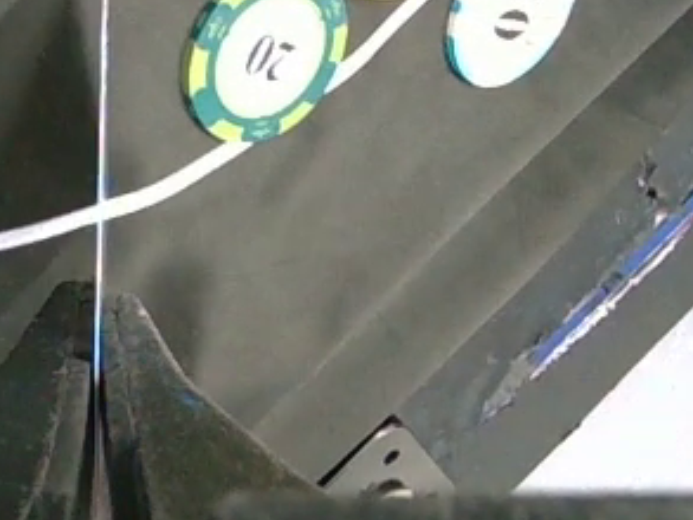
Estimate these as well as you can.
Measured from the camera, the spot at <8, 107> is 18 centimetres away.
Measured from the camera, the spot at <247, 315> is 26 centimetres away.
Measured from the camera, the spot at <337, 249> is 26 centimetres away.
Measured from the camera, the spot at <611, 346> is 40 centimetres away.
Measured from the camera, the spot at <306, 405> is 29 centimetres away.
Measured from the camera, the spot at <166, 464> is 8 centimetres away.
